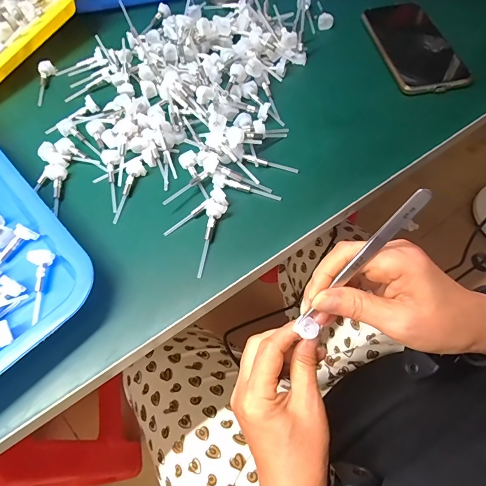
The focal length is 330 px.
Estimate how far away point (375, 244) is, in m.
0.22
